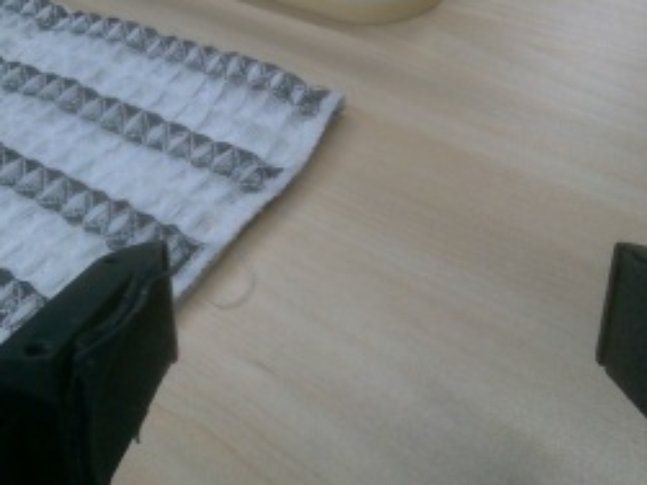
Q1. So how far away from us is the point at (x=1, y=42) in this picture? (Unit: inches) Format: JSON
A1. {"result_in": 9.4}

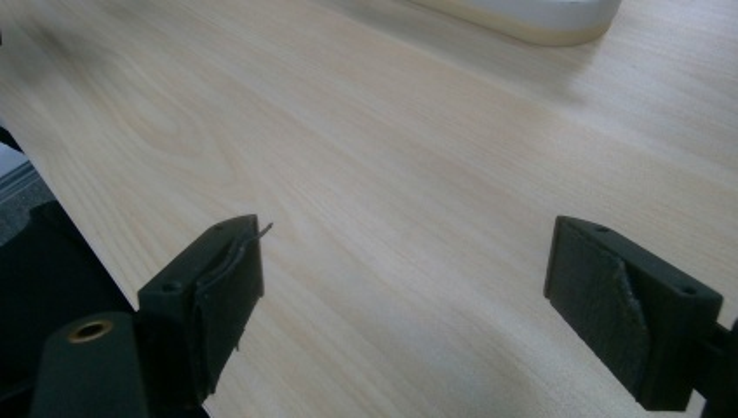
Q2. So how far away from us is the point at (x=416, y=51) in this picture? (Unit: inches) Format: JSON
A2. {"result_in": 8.4}

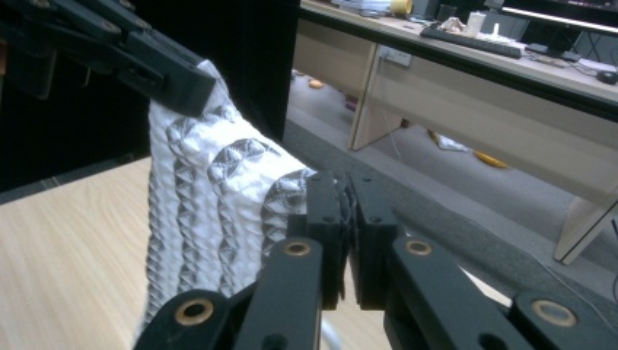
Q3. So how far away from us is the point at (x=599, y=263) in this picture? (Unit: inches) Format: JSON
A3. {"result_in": 55.2}

